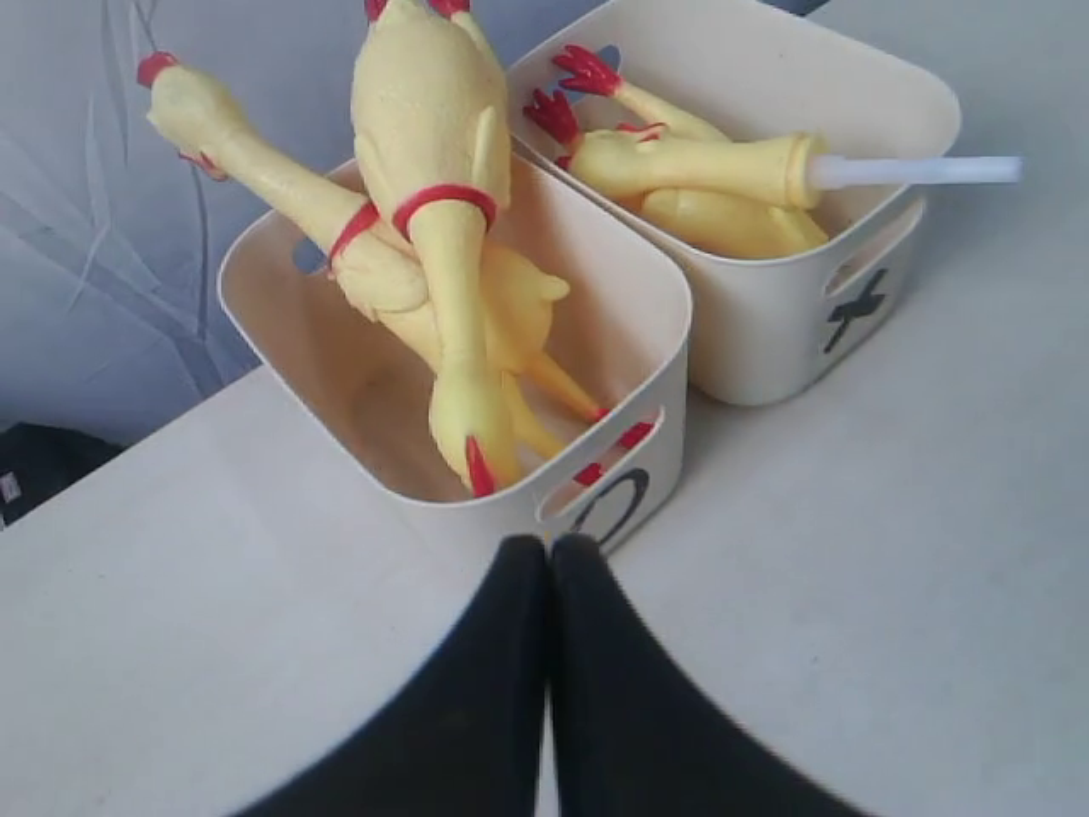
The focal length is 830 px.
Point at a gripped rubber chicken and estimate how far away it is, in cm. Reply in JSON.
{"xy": [701, 186], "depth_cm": 47.5}
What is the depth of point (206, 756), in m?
0.449
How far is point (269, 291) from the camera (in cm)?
48.5
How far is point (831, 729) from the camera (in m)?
0.407
